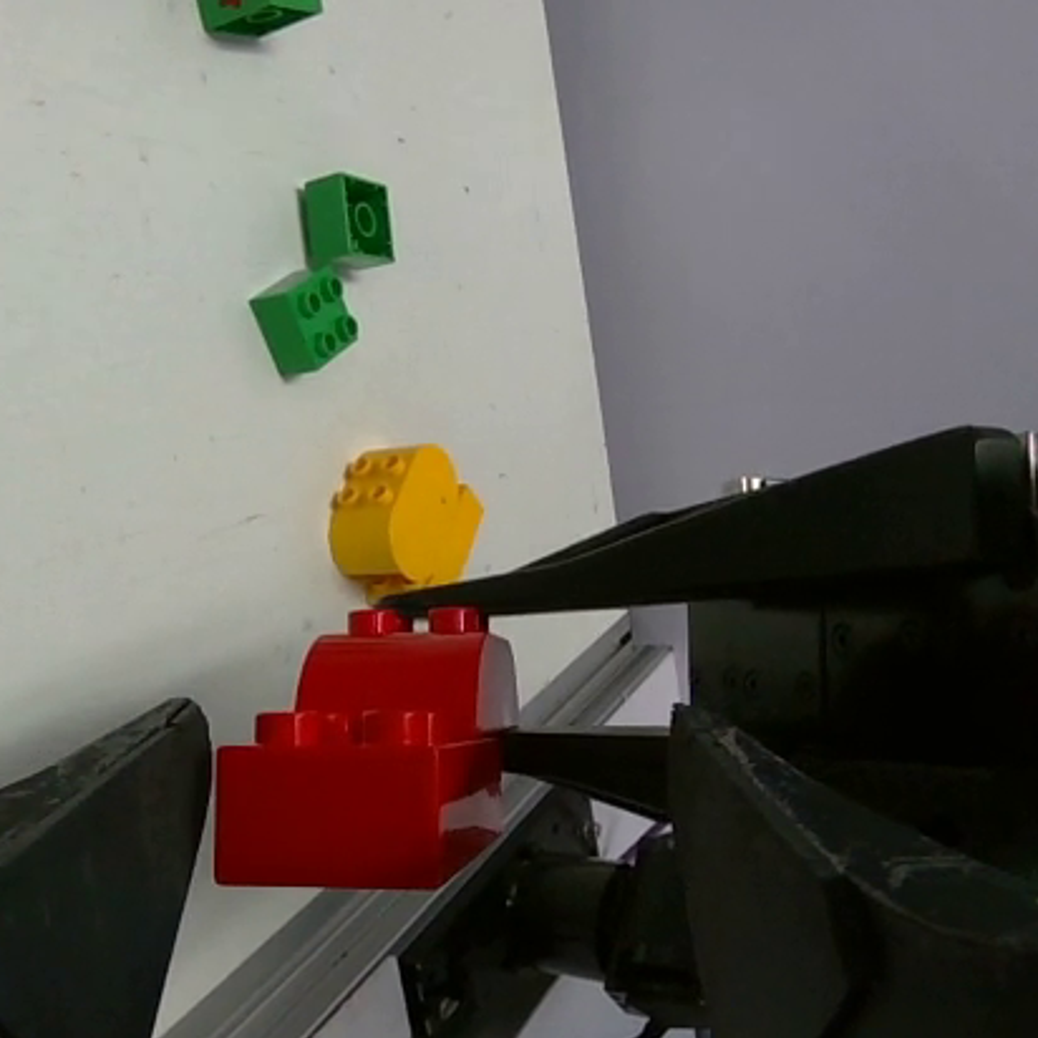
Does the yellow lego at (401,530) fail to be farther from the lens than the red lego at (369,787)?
No
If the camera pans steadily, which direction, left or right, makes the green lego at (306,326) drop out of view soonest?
Right
